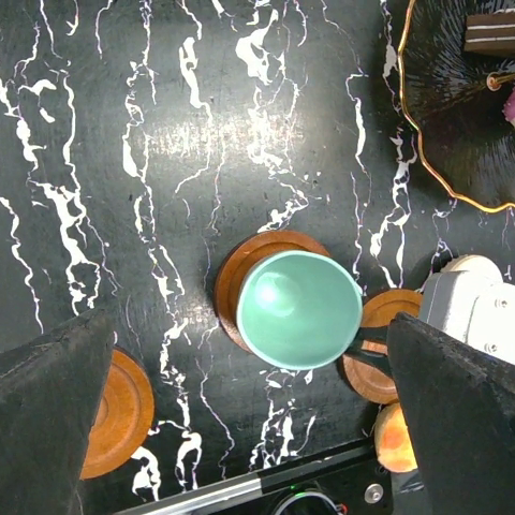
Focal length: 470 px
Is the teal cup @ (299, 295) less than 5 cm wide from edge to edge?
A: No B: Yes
A
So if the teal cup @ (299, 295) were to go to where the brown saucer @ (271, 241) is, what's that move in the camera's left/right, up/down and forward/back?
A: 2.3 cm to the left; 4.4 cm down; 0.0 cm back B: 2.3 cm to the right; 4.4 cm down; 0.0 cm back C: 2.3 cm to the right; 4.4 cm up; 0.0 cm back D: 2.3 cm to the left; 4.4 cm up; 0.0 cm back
D
